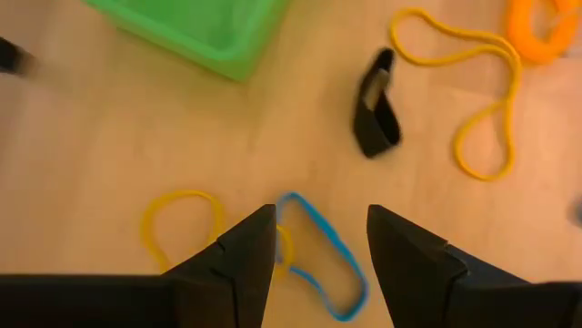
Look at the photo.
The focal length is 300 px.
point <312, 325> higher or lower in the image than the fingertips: Lower.
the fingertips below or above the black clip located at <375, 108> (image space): Below.
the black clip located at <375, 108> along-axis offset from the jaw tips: 6.8 cm.
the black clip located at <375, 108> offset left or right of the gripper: Right: 3.5 cm.
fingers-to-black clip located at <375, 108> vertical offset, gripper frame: Up: 3.0 cm.
